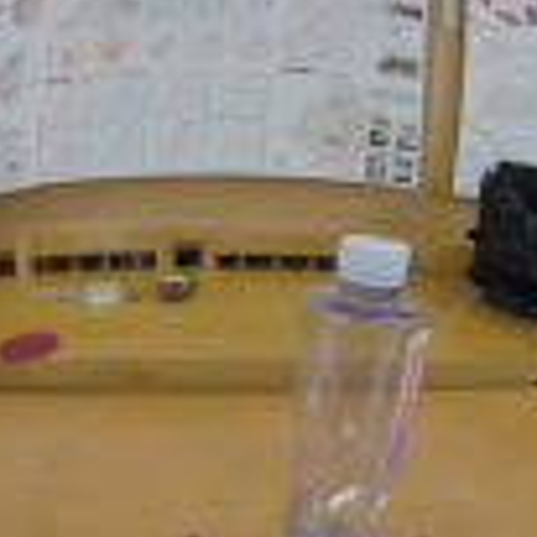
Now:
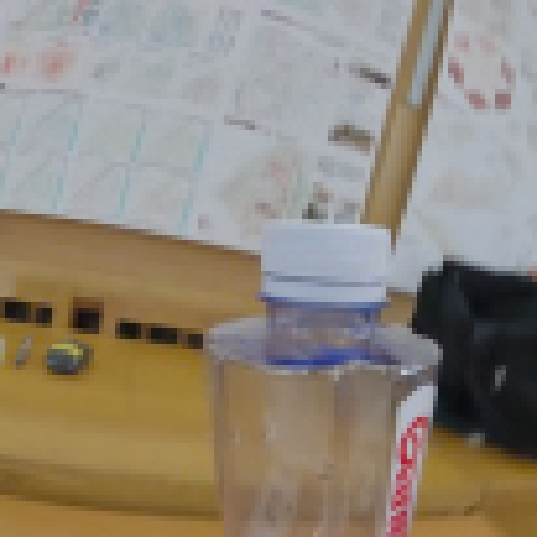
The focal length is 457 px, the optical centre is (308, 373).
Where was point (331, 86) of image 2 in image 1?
[369, 25]
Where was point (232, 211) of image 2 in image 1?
[303, 146]
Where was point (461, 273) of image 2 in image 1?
[514, 172]
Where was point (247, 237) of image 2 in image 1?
[321, 166]
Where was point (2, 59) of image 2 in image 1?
[61, 55]
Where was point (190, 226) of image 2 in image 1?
[269, 164]
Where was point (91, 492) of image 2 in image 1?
[210, 380]
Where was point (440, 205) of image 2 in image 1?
[493, 117]
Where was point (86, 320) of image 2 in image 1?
[187, 258]
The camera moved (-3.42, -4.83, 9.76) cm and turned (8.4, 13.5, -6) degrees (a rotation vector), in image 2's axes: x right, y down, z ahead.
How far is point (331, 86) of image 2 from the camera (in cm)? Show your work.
In image 1: (369, 25)
Lens distortion: too large to triangulate
Depth: about 77.5 cm
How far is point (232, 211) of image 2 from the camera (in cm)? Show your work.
In image 1: (303, 146)
Lens distortion: too large to triangulate
Depth: about 80.1 cm
